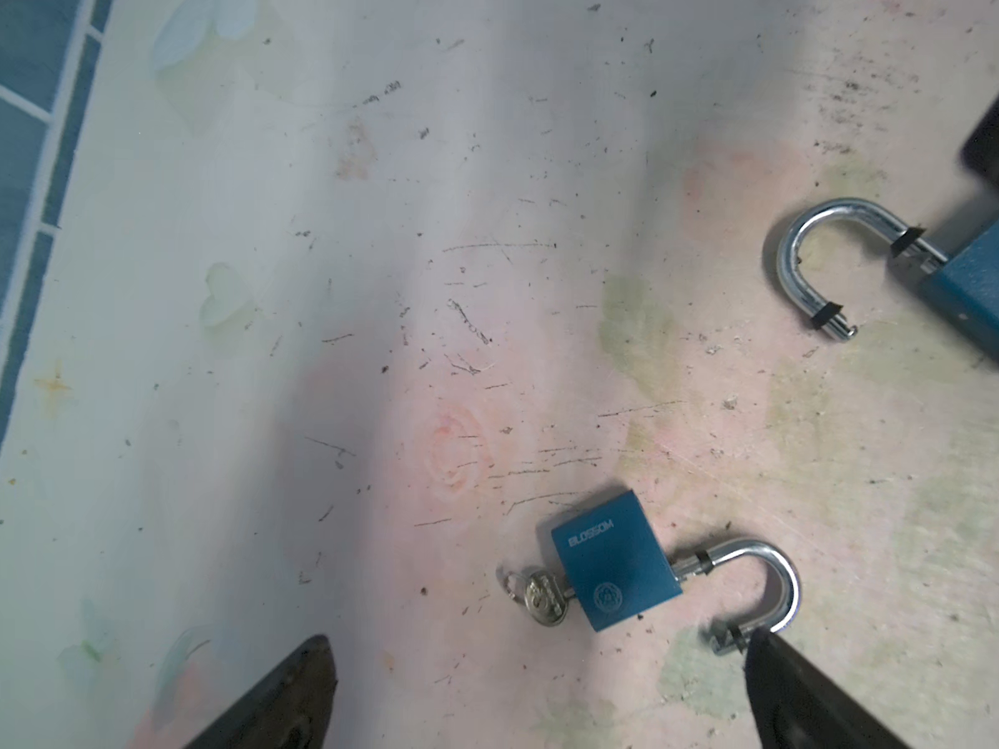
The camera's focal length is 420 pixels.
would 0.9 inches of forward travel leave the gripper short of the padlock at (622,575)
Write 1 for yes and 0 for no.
1
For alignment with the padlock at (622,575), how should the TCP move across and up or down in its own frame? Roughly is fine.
Right by 3 centimeters and down by 3 centimeters
